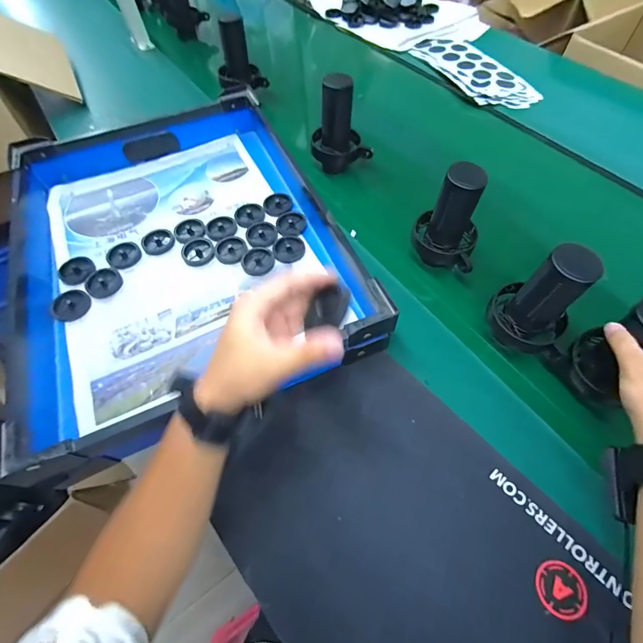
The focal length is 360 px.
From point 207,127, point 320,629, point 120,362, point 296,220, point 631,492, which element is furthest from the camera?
point 207,127

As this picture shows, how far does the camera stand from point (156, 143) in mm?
734

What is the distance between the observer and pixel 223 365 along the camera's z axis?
0.927 ft

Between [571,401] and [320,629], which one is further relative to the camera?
[571,401]

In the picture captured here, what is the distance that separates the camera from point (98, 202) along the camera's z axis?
27.32 inches

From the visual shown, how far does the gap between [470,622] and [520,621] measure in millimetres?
49

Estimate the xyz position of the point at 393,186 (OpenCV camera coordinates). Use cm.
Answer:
(20.6, -38.1, 100.8)

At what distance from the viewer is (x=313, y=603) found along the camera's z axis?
0.371 m

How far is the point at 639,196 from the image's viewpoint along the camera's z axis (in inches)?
26.72

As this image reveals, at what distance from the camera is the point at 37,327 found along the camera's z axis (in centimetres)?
52.4

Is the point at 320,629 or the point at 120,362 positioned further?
the point at 120,362

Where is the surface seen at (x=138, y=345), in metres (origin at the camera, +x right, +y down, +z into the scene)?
(-0.264, 0.034, 0.534)

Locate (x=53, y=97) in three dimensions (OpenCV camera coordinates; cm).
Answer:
(-59.6, -49.9, 82.7)

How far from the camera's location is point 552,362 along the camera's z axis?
1.523 feet

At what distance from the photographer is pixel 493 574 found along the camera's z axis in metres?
0.374

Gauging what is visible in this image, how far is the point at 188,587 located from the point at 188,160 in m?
1.042

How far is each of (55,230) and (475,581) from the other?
32.50 inches

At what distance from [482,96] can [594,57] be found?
364 mm

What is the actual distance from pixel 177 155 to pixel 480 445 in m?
0.758

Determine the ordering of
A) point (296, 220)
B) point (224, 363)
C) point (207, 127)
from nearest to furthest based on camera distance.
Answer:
point (224, 363) → point (296, 220) → point (207, 127)

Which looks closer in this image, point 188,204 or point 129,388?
point 129,388

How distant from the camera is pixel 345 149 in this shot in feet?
2.240

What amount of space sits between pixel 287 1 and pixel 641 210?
1255 millimetres
